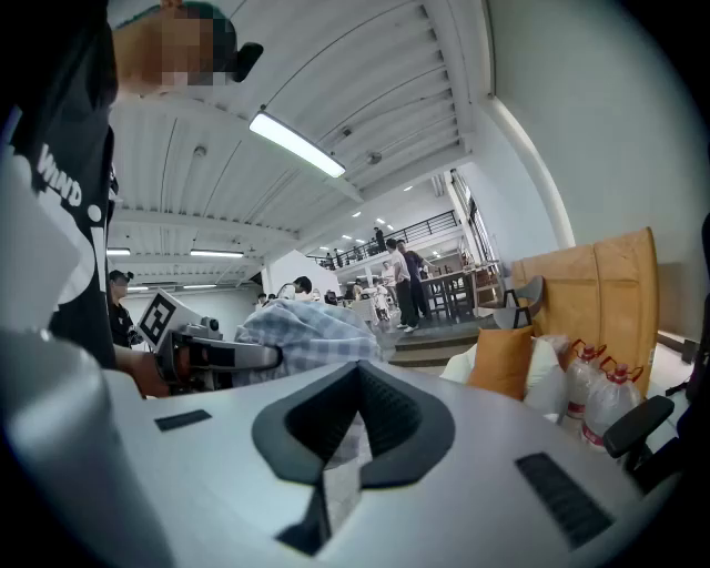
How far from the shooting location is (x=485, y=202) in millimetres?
2307

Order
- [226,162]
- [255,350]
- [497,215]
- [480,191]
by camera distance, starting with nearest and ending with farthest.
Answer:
[255,350] < [226,162] < [497,215] < [480,191]

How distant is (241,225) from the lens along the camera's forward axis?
108.60 inches

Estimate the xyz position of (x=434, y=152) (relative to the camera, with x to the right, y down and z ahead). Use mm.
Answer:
(1217, -2008, 2116)

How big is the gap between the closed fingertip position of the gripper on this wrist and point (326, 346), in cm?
6.3

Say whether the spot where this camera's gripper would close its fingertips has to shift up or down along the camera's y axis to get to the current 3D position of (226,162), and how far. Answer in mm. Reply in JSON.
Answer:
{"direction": "up", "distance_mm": 1436}

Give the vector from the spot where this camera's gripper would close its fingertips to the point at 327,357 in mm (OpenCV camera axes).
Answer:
(-23, 27, 53)

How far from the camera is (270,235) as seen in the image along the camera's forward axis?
10.853 feet

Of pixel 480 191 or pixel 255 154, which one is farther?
pixel 480 191

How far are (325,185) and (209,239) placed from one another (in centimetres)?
275.7

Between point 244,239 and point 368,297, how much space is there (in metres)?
3.288

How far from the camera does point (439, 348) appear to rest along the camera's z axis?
2043mm

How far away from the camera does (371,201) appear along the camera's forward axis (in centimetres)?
282.6

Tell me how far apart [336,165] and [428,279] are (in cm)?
236.1

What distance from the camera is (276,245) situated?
4.245m

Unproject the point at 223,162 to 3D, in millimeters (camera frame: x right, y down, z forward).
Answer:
(-1561, -1376, 1398)

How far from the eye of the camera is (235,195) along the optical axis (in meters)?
2.030

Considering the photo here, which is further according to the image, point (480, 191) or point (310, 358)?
point (480, 191)

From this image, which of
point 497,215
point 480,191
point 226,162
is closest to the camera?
point 226,162

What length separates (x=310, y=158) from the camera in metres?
1.513

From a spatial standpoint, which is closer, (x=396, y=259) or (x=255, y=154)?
(x=255, y=154)

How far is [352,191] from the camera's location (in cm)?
262.6

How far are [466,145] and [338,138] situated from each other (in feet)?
5.869

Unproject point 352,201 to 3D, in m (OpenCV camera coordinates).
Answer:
(-0.090, -1.481, 2.973)

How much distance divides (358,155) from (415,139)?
0.817m

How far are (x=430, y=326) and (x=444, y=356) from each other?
0.855 meters

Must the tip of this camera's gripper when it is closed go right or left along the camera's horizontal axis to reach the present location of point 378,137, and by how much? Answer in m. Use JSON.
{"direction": "right", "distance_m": 0.282}
